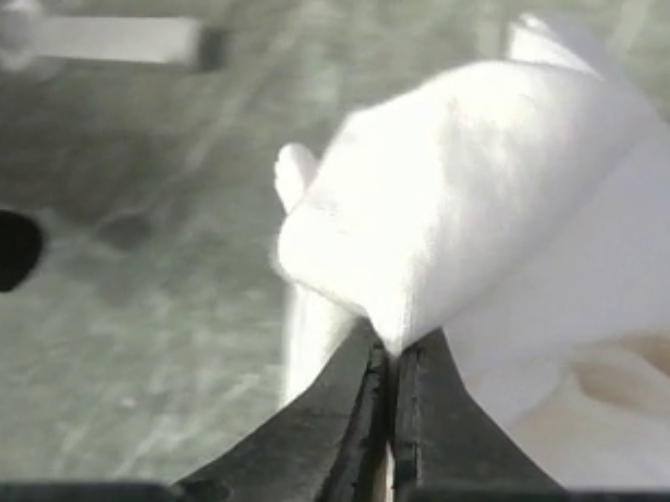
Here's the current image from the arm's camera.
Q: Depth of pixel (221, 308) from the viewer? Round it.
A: In camera coordinates, pixel (221, 308) has a depth of 0.51 m.
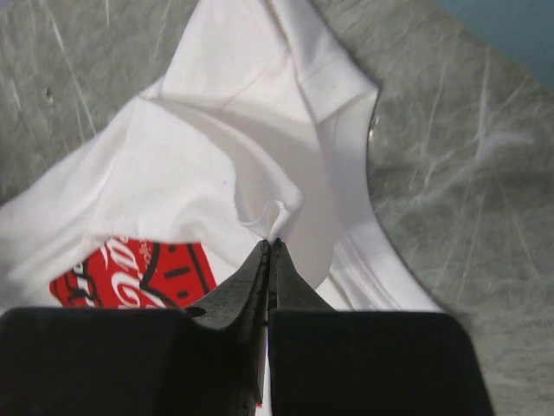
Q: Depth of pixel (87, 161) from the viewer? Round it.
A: In camera coordinates, pixel (87, 161) has a depth of 0.29 m.
